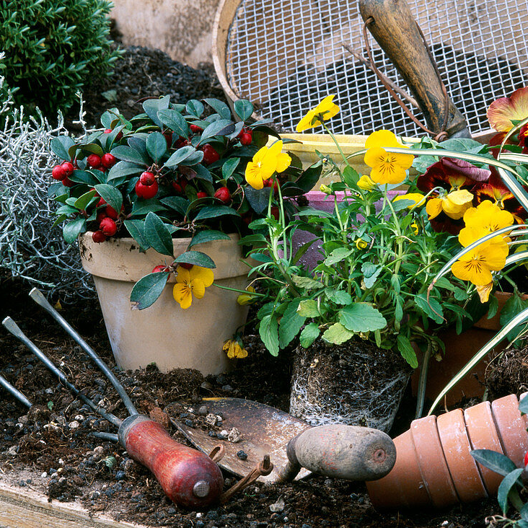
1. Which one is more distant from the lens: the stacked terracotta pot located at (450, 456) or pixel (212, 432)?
pixel (212, 432)
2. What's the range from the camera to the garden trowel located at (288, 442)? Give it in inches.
29.2
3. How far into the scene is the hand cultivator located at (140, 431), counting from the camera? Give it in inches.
29.7
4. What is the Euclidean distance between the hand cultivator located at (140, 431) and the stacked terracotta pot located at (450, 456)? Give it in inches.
10.2
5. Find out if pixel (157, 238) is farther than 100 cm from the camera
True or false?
false
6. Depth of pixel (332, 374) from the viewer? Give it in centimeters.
81.9
